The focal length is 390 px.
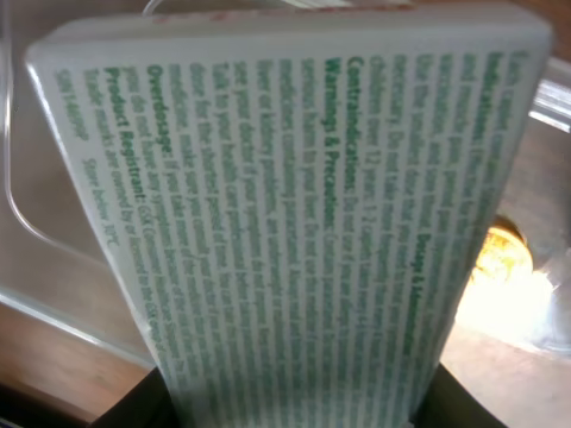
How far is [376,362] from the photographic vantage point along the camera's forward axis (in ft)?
0.205

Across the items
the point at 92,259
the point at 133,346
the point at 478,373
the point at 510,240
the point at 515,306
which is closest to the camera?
the point at 510,240

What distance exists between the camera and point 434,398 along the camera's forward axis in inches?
2.54

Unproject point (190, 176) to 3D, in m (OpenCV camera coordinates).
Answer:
(-0.011, -0.004, 0.045)

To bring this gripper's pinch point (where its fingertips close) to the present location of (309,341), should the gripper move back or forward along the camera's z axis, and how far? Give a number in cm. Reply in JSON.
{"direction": "back", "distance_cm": 3.5}

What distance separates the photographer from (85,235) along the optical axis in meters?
0.254

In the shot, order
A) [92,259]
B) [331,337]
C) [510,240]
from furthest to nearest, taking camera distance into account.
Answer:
[92,259], [510,240], [331,337]

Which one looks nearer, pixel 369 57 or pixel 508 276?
pixel 369 57

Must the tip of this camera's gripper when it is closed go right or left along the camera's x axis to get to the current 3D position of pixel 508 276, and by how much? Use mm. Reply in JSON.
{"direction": "right", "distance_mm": 86}

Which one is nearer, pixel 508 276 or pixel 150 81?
pixel 150 81

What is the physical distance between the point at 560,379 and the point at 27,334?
1.238ft

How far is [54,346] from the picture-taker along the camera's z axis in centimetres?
30.7

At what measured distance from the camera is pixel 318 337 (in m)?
0.059

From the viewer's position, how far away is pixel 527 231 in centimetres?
19.3

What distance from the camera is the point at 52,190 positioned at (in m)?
0.244

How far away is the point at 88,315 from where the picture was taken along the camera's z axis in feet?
0.932

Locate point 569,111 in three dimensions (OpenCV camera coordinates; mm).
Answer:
(125, -45, 169)

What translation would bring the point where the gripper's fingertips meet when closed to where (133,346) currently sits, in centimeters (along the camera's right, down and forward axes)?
(-11.3, 6.5, 19.2)

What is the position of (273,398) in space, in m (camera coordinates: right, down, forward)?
(-0.002, 0.032, 0.067)

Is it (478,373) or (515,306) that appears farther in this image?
(478,373)

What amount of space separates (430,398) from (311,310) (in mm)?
29

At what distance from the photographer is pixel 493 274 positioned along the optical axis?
0.148 meters

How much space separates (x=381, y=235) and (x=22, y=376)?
1.300 feet

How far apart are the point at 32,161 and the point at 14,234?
0.064 metres

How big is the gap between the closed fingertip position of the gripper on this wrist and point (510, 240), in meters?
0.100

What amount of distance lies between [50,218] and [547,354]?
31.7cm

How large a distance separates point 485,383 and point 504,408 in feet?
0.077
